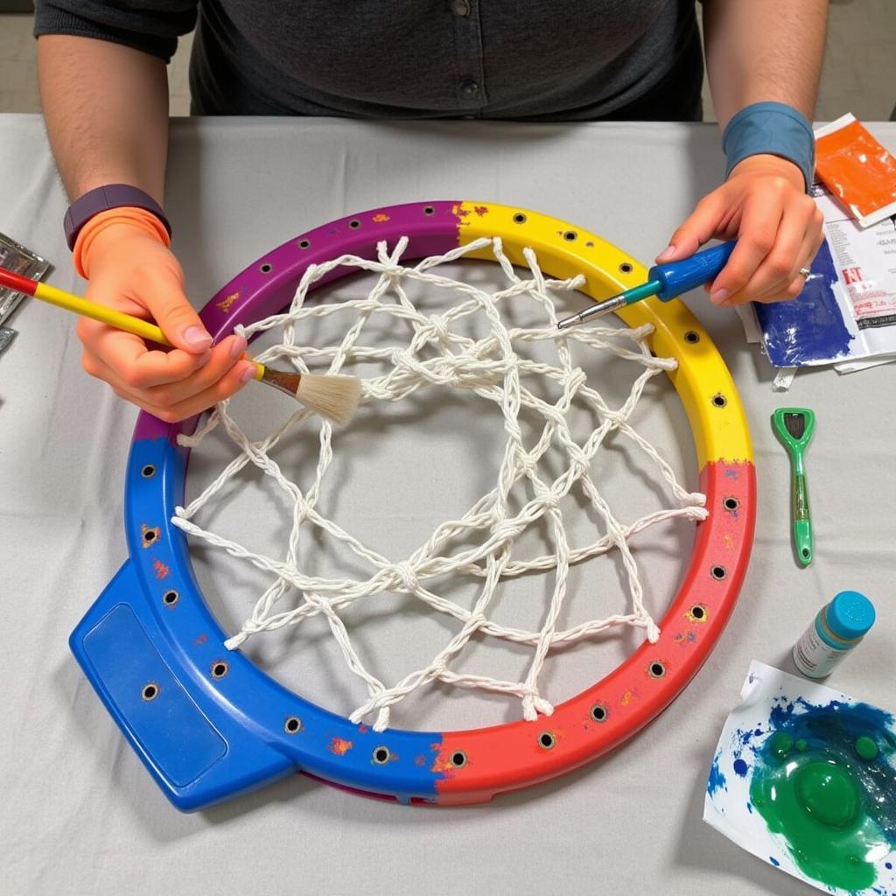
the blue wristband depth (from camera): 95.7 cm
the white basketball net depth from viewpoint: 90.0 cm
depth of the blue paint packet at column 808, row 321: 97.9 cm
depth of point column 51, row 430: 97.5 cm
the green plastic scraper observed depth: 93.7 cm
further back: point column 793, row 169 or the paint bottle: point column 793, row 169
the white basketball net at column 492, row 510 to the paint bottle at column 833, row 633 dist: 26.3 cm
